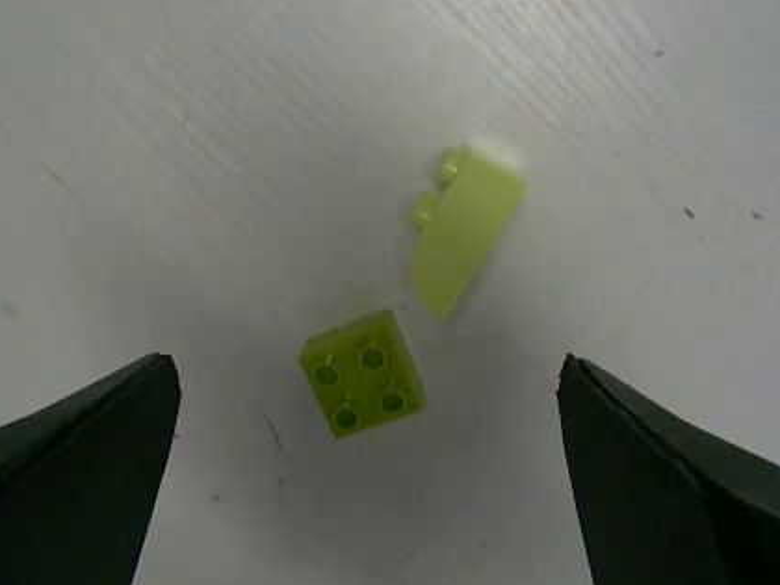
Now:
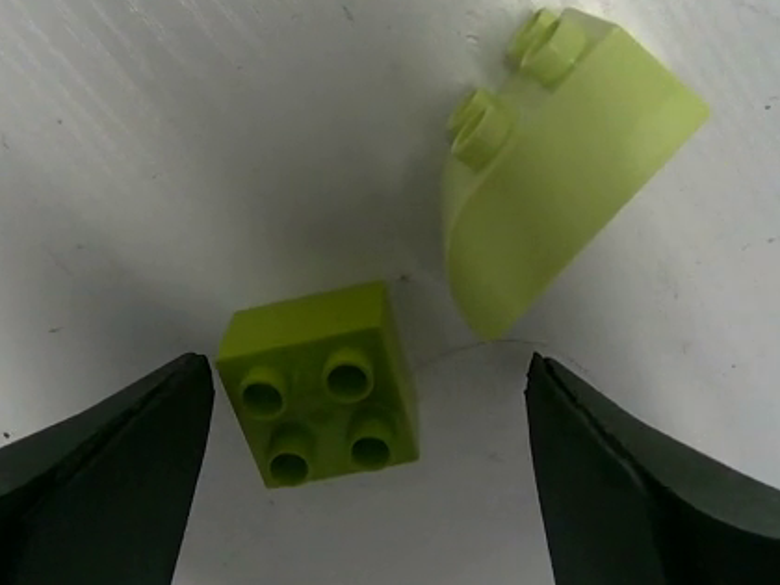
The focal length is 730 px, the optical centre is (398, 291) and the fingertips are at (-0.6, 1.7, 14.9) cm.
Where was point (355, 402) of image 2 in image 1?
[378, 371]
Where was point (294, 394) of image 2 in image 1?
[344, 371]
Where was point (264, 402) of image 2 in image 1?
[327, 377]
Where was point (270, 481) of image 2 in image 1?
[336, 429]
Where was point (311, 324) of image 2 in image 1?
[350, 331]
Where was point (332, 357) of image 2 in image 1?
[362, 347]
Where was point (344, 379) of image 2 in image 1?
[371, 359]
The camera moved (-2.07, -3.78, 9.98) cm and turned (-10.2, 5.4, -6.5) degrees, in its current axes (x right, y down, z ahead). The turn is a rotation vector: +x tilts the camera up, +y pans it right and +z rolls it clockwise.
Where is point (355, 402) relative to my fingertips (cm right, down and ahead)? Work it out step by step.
In image 1: (378, 371)
Lens distortion: small
Corrected for the turn = (378, 371) rotated by (10.2, -5.4, 6.5) degrees = (307, 234)
Disparity in y = 234 − 402 = -168 px
Pixels from centre = 234 − 291 = -57 px
Depth = (focal length × move down − pixels from centre × move ahead) ÷ disparity = (730 × (-3.78) − (-57) × 9.98) ÷ (-168) = (-2759.4 − (-568.86)) ÷ (-168) = -2190.54 ÷ (-168) = 13.0 cm
Right of the camera = (x − centre x) × depth ÷ focal length = (355 − 398) × 13.0 ÷ 730 = -0.8 cm
Down from the camera = (y − centre y) × depth ÷ focal length = (402 − 291) × 13.0 ÷ 730 = 2.0 cm
From the fingertips = (right, down, depth) − fingertips = (-0.8, 2.0, 13.0) − (-0.6, 1.7, 14.9) = (-0.2, 0.3, -1.9) cm
Is that point where the fingertips would close? maybe
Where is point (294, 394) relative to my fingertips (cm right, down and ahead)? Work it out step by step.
In image 1: (344, 371)
Lens distortion: small
Corrected for the turn = (344, 371) rotated by (10.2, -5.4, 6.5) degrees = (273, 230)
Disparity in y = 230 − 394 = -164 px
Pixels from centre = 230 − 291 = -61 px
Depth = (focal length × move down − pixels from centre × move ahead) ÷ disparity = (730 × (-3.78) − (-61) × 9.98) ÷ (-164) = (-2759.4 − (-608.78)) ÷ (-164) = -2150.62 ÷ (-164) = 13.1 cm
Right of the camera = (x − centre x) × depth ÷ focal length = (294 − 398) × 13.1 ÷ 730 = -1.9 cm
Down from the camera = (y − centre y) × depth ÷ focal length = (394 − 291) × 13.1 ÷ 730 = 1.8 cm
From the fingertips = (right, down, depth) − fingertips = (-1.9, 1.8, 13.1) − (-0.6, 1.7, 14.9) = (-1.3, 0.1, -1.8) cm
Is that point where the fingertips would close? maybe
